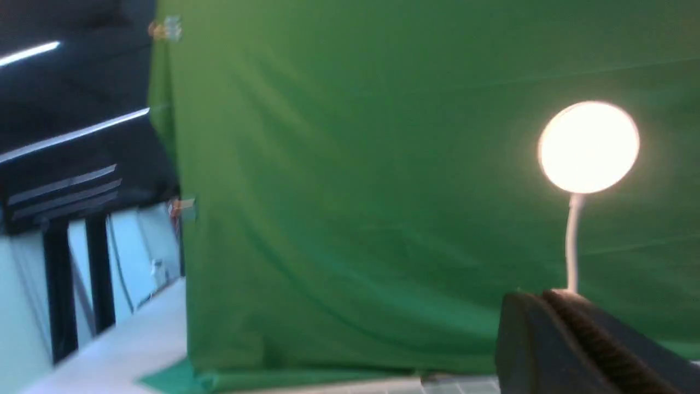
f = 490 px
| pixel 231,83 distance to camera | 677 millimeters. |
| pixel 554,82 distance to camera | 665 millimeters. |
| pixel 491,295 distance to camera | 687 millimeters. |
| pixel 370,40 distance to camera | 671 millimeters. |
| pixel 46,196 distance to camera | 1787 millimeters. |
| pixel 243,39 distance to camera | 675 millimeters. |
